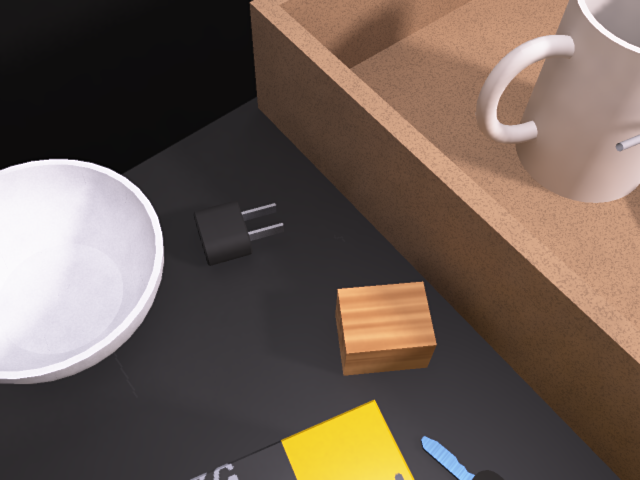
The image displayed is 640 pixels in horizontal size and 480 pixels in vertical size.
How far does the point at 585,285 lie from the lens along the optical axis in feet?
0.842

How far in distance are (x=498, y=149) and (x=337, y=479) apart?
0.227 metres

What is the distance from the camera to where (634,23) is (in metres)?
0.347

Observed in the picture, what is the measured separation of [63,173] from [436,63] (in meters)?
0.227

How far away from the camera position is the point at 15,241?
1.104ft

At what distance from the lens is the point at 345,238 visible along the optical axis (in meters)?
0.354

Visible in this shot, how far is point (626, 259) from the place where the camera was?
0.347 m

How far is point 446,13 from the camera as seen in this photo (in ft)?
1.445

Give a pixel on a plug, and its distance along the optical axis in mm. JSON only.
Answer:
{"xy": [230, 230], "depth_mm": 334}

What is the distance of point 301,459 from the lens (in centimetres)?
22.5

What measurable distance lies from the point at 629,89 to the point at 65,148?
526 millimetres

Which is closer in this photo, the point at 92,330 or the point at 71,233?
the point at 92,330

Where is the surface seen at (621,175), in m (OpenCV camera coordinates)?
(0.153, -0.033, 0.346)

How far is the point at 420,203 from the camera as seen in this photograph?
1.002 feet

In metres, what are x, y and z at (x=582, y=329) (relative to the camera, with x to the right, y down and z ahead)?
(0.099, 0.034, 0.257)

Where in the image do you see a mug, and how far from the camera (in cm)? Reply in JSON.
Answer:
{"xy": [576, 102], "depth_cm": 31.9}

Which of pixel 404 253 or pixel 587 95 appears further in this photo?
pixel 404 253

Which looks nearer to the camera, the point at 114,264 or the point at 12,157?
the point at 114,264

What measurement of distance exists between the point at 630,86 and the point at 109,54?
18.39 inches
